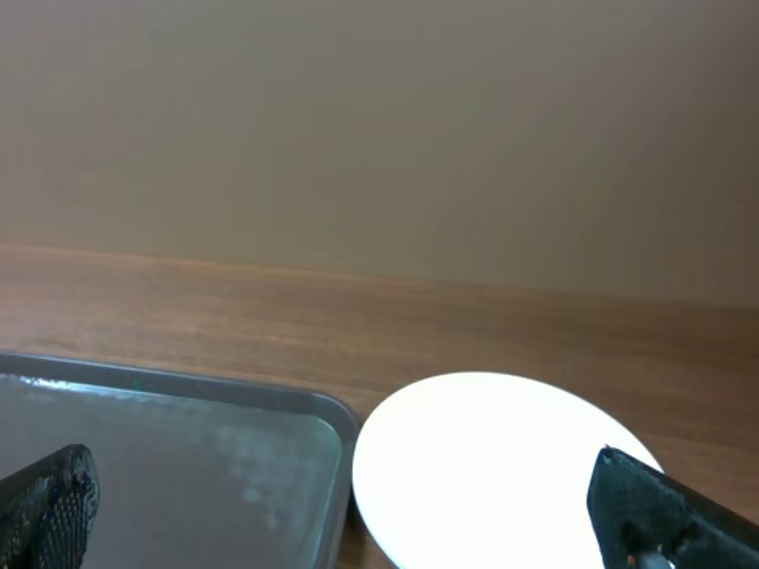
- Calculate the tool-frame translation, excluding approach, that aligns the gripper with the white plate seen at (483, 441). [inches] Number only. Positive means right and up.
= [+3.9, -7.2]
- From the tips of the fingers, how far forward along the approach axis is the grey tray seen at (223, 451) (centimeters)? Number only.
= 20.2
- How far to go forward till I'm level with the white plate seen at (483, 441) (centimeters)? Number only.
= 21.4
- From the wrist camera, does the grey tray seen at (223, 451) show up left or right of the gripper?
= left
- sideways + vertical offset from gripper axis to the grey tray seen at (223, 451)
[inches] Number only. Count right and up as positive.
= [-3.3, -7.2]
